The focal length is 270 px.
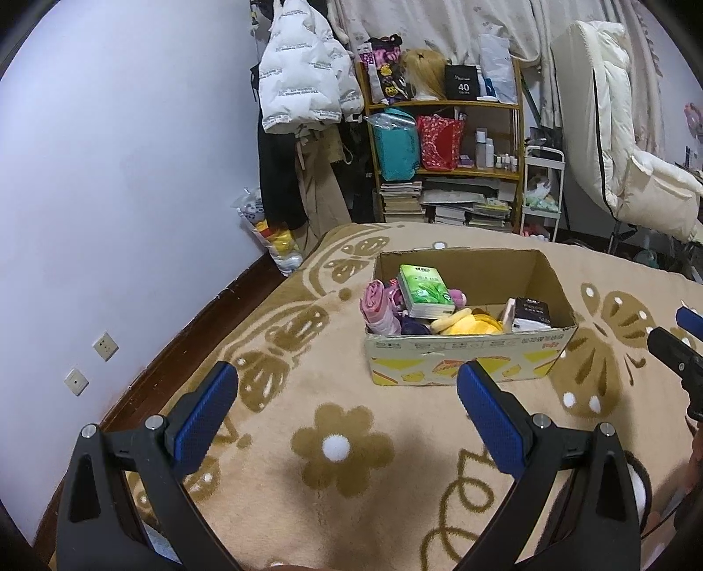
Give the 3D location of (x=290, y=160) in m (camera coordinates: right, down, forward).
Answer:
(-0.243, -0.537, 1.055)

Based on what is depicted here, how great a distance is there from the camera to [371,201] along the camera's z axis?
1311 mm

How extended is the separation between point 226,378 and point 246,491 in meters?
0.25

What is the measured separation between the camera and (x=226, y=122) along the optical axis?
101.6cm

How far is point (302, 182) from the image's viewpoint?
1153 millimetres

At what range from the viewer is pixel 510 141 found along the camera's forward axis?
1043mm

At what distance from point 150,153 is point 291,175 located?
623 mm

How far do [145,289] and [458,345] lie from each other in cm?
110.5

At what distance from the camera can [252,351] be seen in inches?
16.25

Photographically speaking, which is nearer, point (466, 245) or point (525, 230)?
point (466, 245)

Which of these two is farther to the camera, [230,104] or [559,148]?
[230,104]

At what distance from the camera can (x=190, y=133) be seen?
0.88 m

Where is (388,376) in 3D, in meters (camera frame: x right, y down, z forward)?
(0.050, 0.109, 0.316)

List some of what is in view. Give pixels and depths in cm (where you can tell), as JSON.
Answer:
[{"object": "yellow soft toy", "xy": [466, 324], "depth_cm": 28.4}, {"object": "open cardboard box", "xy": [466, 356]}, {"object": "white puffer jacket", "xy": [303, 88], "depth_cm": 75.3}, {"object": "beige flower-patterned blanket", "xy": [343, 448], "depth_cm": 27.1}, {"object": "white trolley", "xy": [543, 193], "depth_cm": 94.3}, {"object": "black tissue pack", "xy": [532, 313], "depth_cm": 25.5}]

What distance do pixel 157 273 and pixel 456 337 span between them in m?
1.11

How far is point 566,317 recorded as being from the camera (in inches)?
9.51

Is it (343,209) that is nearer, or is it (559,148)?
(559,148)

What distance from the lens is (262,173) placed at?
42.87 inches
